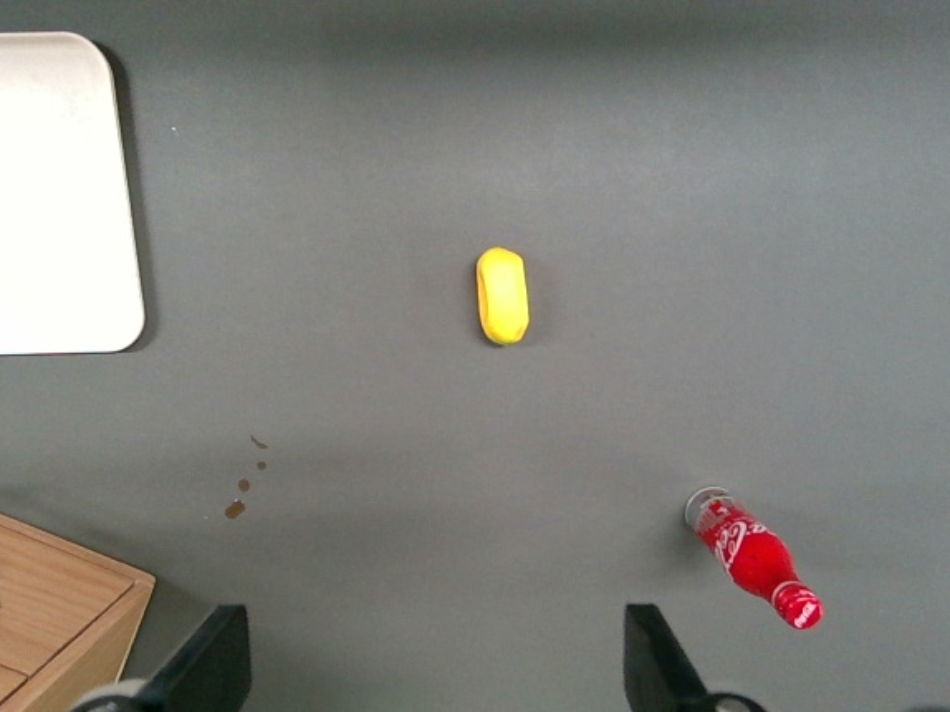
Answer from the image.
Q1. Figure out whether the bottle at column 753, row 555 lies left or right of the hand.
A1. Relative to the end effector, the bottle at column 753, row 555 falls on the right.

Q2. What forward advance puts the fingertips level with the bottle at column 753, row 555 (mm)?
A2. To be level with the bottle at column 753, row 555, the gripper must still advance 329 millimeters.

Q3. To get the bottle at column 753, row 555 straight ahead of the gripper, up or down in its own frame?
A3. For pointing at the bottle at column 753, row 555, the required vertical shift in the gripper's own frame is down.

